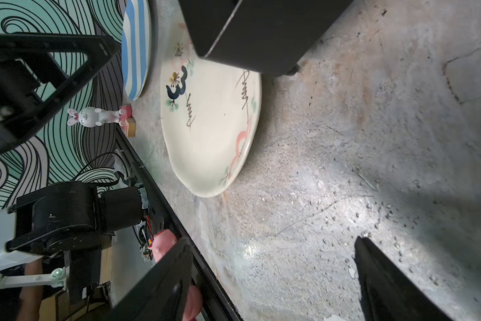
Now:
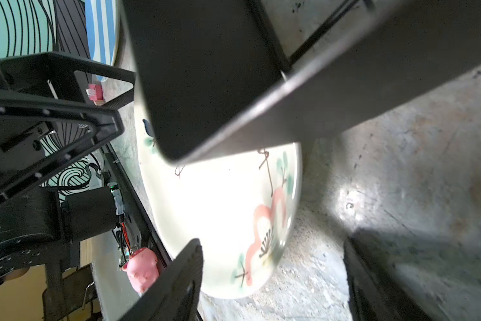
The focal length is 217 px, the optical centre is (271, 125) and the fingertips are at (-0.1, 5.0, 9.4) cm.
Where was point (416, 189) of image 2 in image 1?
[340, 106]
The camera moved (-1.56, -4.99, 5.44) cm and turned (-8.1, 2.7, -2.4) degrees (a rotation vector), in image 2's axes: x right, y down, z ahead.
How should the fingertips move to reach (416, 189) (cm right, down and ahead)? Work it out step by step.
In image 1: (340, 106)
Lens distortion: small
With the camera's turn undone = (340, 106) rotated by (8.1, -2.7, 2.4) degrees = (332, 78)
Disparity in y = 78 - 189 = -111 px
Pixels from centre = 78 - 125 = -47 px
Depth = (focal length * move down - pixels from centre * move ahead) / disparity = (217 * (-4.99) - (-47) * 5.44) / (-111) = (-1082.83 - (-255.68)) / (-111) = -827.15 / (-111) = 7.5 cm
Right of the camera = (x - centre x) * depth / focal length = (416 - 271) * 7.5 / 217 = 5.0 cm
Down from the camera = (y - centre y) * depth / focal length = (189 - 125) * 7.5 / 217 = 2.2 cm
Offset = (right, down, depth) - fingertips = (5.0, 2.2, 7.5) - (-0.1, 5.0, 9.4) = (5.1, -2.8, -1.9) cm
Between the fingers? no
